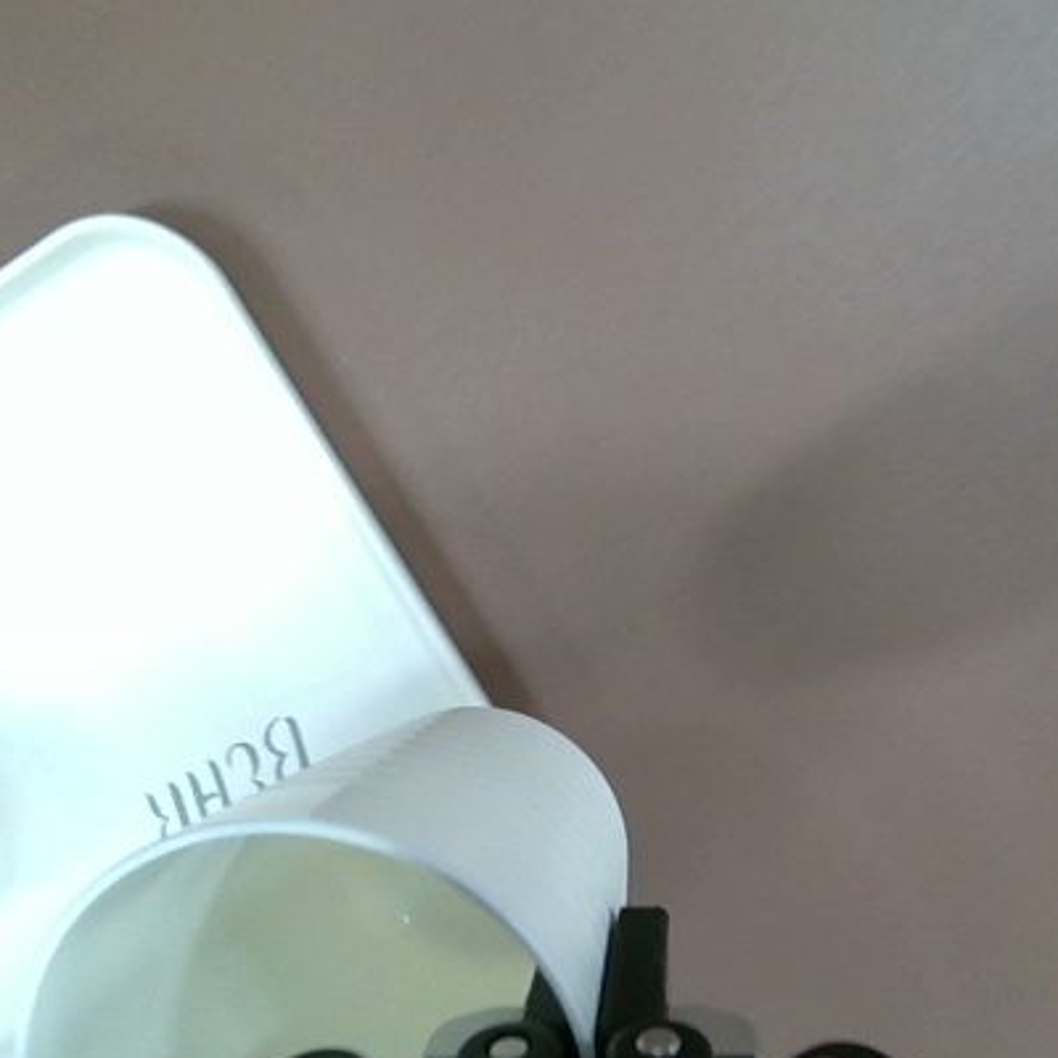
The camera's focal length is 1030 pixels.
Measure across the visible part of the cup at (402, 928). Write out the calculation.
True span: about 8.1 cm
Opposite edges: (43, 964), (617, 908)
Span in pixels = sqrt((617 - 43)^2 + (964 - 908)^2) = 577 px
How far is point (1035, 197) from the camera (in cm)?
26.9
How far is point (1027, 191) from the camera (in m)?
0.269
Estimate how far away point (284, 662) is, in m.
0.310
